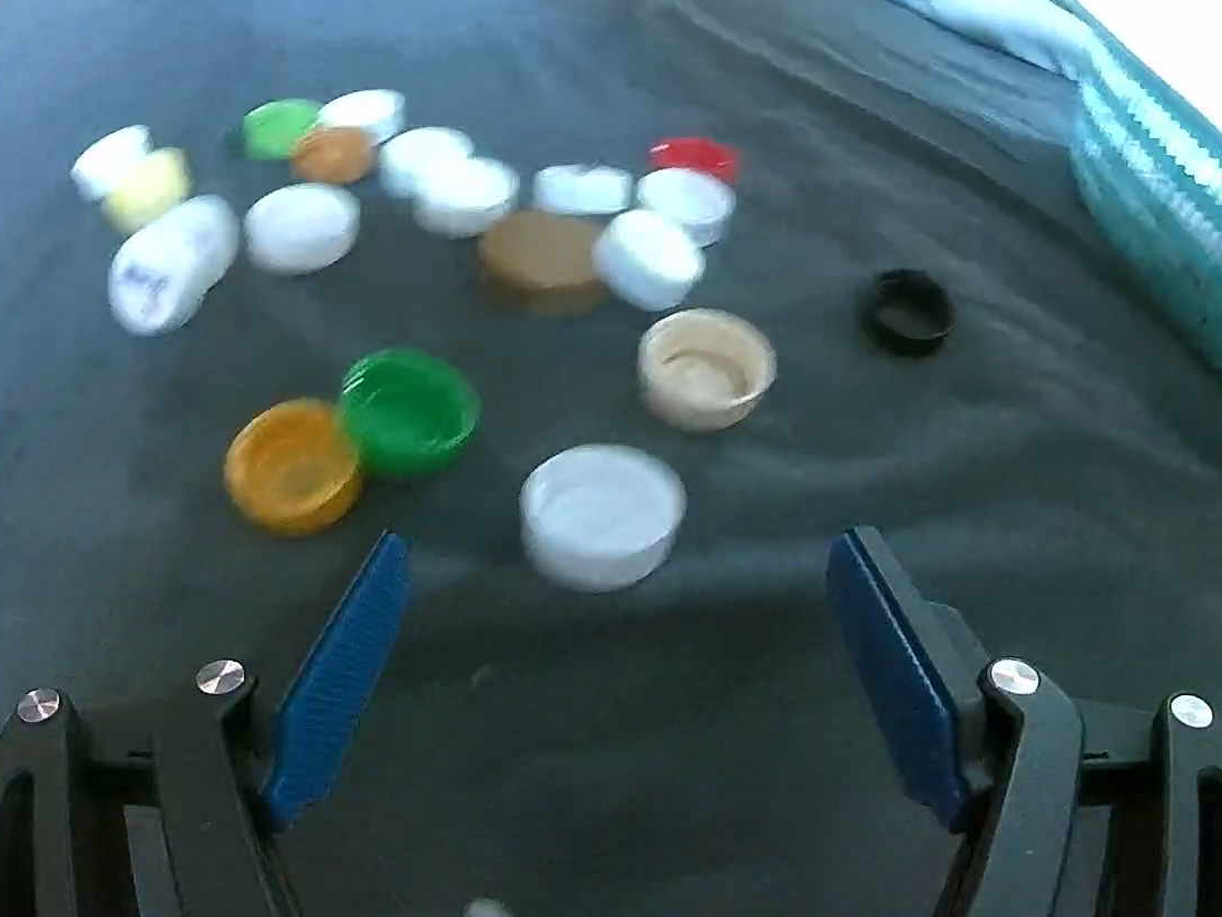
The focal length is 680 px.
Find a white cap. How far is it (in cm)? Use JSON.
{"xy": [602, 517], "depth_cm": 14.0}
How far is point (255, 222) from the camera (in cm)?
18.1
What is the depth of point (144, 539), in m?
0.127
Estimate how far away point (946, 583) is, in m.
0.148
